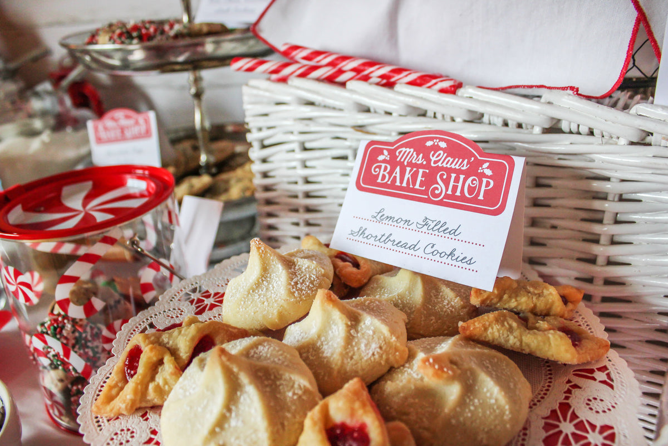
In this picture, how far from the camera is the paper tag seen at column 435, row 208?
I'd estimate 29.0 cm.
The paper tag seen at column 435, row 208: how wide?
Approximately 9.0 cm.
